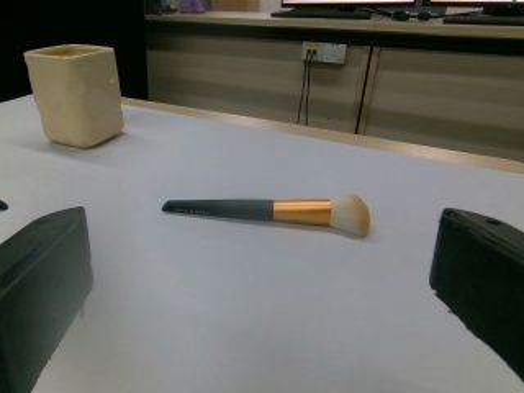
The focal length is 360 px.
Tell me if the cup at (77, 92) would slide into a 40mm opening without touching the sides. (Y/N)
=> N.
